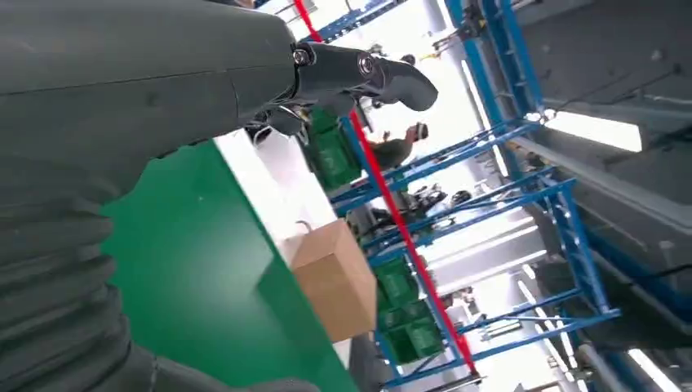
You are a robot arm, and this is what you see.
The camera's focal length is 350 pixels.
What is the depth value of the surface at (x=131, y=291), in metres? Round it. Reply in plain English.
=> Along the camera's viewing axis, the surface at (x=131, y=291) is 0.38 meters out.
